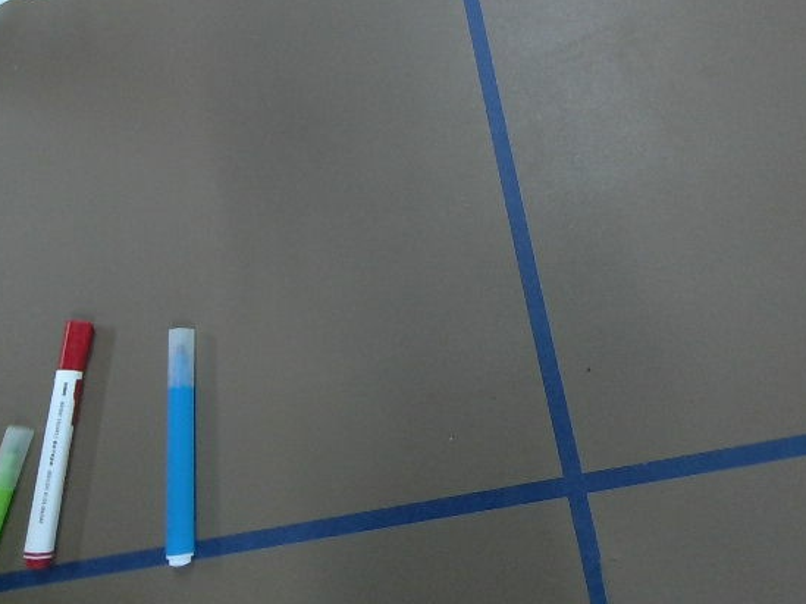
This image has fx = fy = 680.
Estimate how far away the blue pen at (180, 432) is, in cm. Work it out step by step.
True size ≈ 13.5 cm
Opposite edges: (180, 328), (180, 566)
Size in pixels = 566 - 328 = 238 px
Distance = focal length · true size / size in pixels = 680 · 13.5 / 238 = 38.6 cm
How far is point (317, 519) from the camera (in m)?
0.380
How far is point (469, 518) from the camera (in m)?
0.366
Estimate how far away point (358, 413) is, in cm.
39.1
